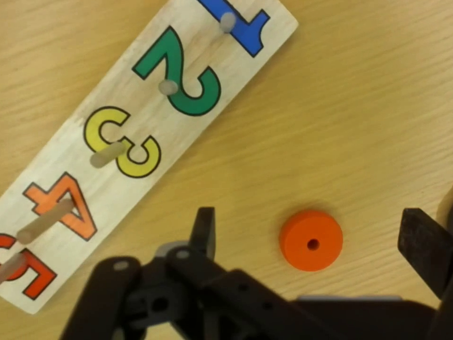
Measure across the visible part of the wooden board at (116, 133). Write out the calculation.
Physical size ~ 5.2 cm
Edge pixels: (82, 103), (162, 175)
Apparent size = sqrt((162 - 82)**2 + (175 - 103)**2) = 108 px
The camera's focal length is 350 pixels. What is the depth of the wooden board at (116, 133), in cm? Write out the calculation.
Distance = focal length * physical size / apparent size = 350 * 5.2 / 108 = 16.9 cm
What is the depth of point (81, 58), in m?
0.176
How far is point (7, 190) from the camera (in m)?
0.177
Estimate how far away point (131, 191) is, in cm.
18.3
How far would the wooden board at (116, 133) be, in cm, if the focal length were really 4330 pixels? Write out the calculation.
Distance = focal length * physical size / apparent size = 4330 * 5.2 / 108 = 208.5 cm
